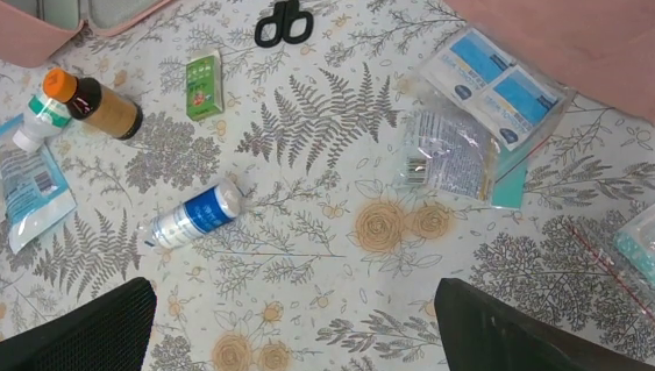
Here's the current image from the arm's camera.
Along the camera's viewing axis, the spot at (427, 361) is 14.5 in out.
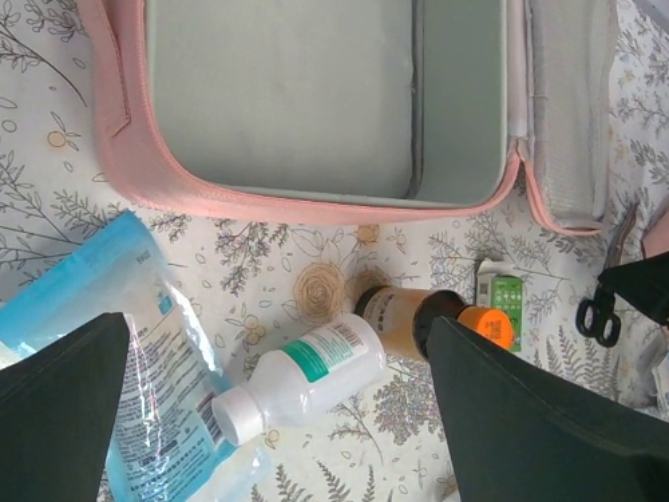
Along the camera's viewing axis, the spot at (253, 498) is 13.4 in out.
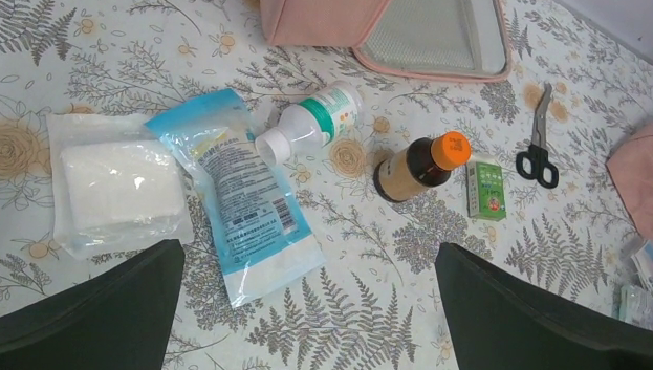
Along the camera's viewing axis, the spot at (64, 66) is 13.9 in out.
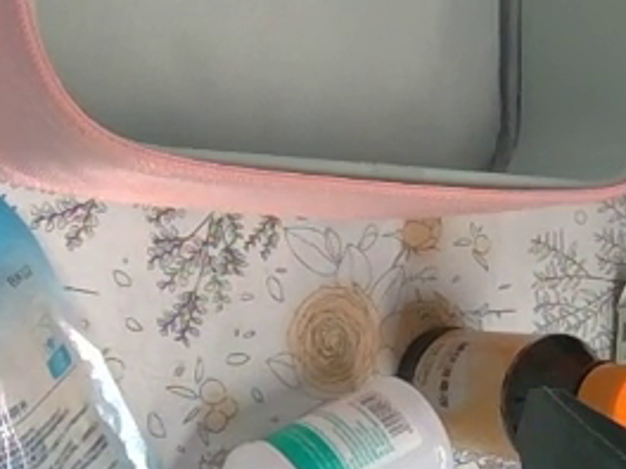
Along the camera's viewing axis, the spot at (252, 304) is 13.7 in out.
